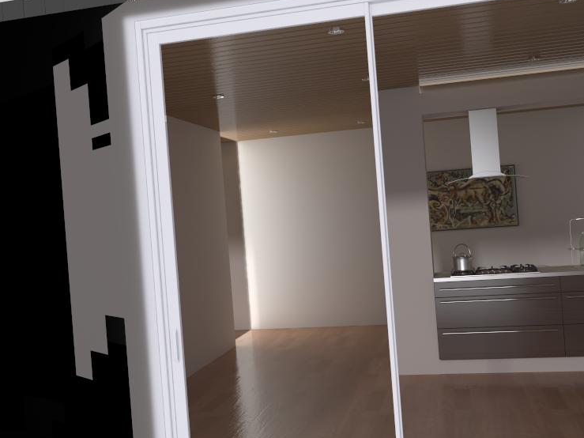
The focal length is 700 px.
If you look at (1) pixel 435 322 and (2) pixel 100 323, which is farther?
(1) pixel 435 322

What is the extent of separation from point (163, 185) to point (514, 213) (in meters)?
6.72

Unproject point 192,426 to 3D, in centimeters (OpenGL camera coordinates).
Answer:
(-78, -162, -546)

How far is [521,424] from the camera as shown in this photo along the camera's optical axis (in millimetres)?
4922

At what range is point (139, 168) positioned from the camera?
348cm

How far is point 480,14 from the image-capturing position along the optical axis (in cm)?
422

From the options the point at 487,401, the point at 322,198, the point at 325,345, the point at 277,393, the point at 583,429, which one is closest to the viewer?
the point at 583,429

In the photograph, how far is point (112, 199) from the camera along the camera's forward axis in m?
3.51

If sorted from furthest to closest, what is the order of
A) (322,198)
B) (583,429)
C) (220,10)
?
(322,198) → (583,429) → (220,10)

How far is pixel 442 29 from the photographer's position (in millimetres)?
4513

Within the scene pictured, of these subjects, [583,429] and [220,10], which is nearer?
[220,10]

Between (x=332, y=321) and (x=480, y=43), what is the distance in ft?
18.1

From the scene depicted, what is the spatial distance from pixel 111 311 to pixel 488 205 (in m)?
6.75

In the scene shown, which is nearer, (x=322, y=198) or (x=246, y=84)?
(x=246, y=84)

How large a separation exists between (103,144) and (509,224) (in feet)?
22.5

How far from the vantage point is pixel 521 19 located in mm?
4406

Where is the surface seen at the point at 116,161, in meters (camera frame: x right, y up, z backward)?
(-0.88, 0.29, -3.50)

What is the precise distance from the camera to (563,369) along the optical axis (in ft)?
20.7

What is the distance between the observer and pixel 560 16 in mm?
4419

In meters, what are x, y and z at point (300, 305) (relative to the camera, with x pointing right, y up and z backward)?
(0.12, -1.22, -9.86)

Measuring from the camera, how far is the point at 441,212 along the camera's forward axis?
30.8ft

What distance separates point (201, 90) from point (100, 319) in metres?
2.90

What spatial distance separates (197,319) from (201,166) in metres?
1.75
